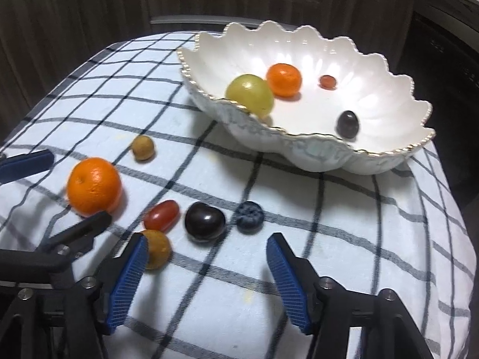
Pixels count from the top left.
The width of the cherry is 1.0 in.
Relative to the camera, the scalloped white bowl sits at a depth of 5.4 in.
